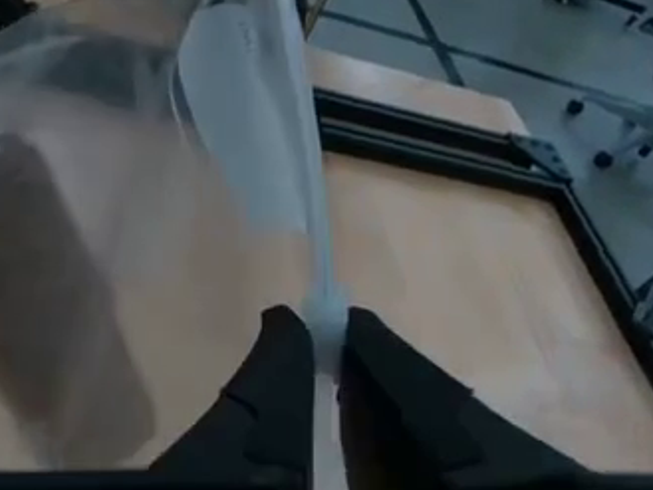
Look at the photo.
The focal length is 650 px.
Query: From this vantage point, how far off is pixel [316, 104]?
Result: 613 mm.
Query: From this vantage point, how far off is pixel [598, 175]?
Result: 2655 mm.
Query: From this vantage point, how far off is pixel [292, 290]?
Result: 460 mm.
